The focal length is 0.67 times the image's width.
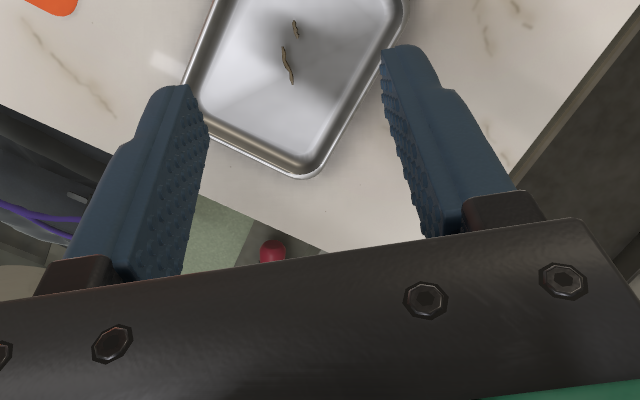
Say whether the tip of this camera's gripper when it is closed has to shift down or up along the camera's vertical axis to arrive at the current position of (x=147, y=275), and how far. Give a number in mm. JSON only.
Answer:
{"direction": "down", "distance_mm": 41}

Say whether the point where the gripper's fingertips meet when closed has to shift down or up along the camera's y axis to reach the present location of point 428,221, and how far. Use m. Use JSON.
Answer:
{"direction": "down", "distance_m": 0.032}

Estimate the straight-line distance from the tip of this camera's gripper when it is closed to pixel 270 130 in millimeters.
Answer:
81

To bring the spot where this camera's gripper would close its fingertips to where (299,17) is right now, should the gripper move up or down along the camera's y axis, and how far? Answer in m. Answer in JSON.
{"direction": "up", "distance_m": 0.046}

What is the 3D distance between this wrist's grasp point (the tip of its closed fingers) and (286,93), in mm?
76

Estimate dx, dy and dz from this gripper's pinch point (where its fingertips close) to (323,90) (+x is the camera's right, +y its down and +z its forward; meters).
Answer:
(0.010, -0.020, 0.073)

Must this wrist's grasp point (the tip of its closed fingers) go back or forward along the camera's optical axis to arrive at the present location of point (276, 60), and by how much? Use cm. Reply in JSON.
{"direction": "forward", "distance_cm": 6.7}

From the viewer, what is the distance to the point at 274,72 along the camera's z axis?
18.7cm

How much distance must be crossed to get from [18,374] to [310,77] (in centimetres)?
16.0

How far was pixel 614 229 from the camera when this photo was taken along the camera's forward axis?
1.159m

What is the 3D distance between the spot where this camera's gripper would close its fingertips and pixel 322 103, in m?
0.077

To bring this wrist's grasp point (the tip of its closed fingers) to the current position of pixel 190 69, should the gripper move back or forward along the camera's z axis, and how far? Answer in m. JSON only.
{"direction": "forward", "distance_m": 0.057}

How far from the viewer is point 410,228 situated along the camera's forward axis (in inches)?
8.81

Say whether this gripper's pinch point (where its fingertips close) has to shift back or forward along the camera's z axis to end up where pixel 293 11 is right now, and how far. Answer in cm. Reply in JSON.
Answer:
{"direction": "forward", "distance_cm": 5.9}

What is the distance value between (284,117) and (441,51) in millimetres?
74

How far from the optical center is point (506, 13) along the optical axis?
0.181m

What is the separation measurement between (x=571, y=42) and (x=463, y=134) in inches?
5.77

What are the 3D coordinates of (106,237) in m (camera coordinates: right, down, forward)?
(-0.036, 0.006, 0.073)

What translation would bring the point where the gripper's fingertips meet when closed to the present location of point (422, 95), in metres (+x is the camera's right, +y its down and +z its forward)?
(0.029, 0.007, -0.028)

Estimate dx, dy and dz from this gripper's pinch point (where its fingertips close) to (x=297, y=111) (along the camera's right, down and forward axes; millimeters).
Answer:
(-2, -11, 76)
